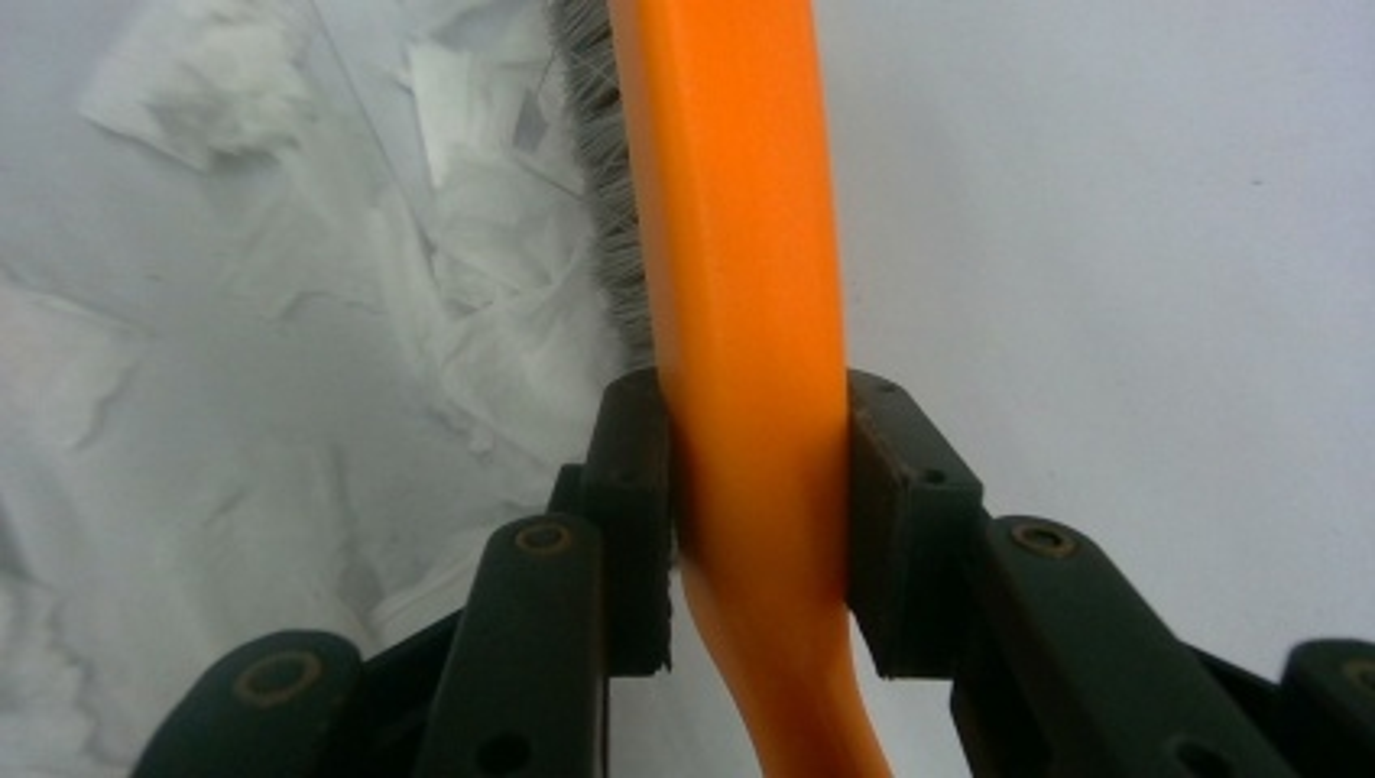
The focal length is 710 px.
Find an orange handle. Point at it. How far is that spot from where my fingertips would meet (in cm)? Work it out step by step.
Where the fingertips would meet: pixel (742, 429), depth ≈ 11.2 cm
Orange handle: pixel (718, 72), depth ≈ 7.8 cm
Forward = object depth - fingertip depth = 7.8 - 11.2 = -3.4 cm
Right of the fingertips ≈ -0.5 cm
Down from the fingertips ≈ -4.2 cm
Distance = sqrt(forward^2 + right^2 + down^2) = sqrt((-3.4)^2 + (-0.5)^2 + (-4.2)^2) = 5.4 cm
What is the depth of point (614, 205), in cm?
16.2
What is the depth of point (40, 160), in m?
0.154
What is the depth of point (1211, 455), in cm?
17.8
